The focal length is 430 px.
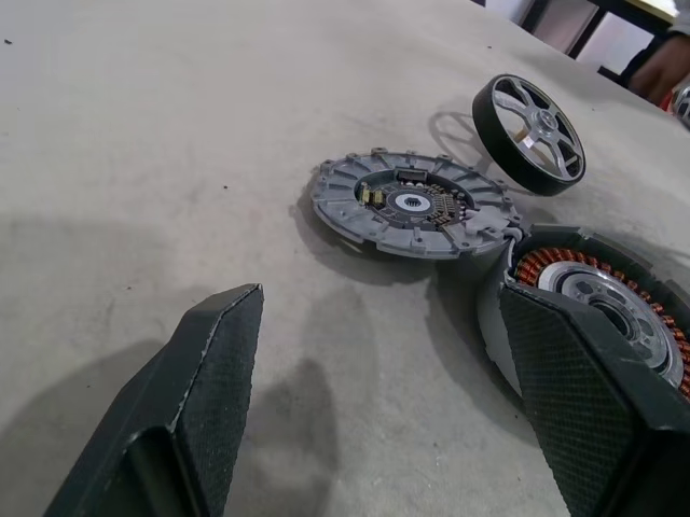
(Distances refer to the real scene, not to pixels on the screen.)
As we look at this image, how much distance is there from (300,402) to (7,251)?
101 millimetres

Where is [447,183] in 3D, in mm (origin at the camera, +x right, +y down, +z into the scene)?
(50, -38, 211)

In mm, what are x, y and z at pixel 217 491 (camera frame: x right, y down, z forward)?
(-22, 40, 71)

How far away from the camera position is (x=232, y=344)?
8.9 centimetres

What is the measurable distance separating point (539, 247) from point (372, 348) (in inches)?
3.69

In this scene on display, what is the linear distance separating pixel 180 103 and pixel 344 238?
11.3 centimetres

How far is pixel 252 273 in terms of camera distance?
152mm

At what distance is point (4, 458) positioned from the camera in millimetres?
94

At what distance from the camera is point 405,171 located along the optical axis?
21.6 centimetres

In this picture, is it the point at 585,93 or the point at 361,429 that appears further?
the point at 585,93

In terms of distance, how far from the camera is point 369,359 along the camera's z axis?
14.2cm

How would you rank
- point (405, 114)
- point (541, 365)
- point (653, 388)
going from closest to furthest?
point (653, 388) < point (541, 365) < point (405, 114)

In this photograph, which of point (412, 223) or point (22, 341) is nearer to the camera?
point (22, 341)

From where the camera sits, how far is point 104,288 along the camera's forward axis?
0.425 ft

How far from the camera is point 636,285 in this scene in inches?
7.27

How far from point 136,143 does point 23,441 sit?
12.5 cm

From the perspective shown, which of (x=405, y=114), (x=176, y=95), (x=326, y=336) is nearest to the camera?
(x=326, y=336)

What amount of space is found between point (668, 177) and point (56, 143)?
43.2 centimetres

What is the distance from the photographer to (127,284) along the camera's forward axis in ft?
0.44

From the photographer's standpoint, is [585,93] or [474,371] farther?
[585,93]

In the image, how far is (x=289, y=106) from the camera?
248 mm

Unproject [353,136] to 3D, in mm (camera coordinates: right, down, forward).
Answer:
(4, -72, 246)

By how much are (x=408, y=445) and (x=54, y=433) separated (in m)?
0.09
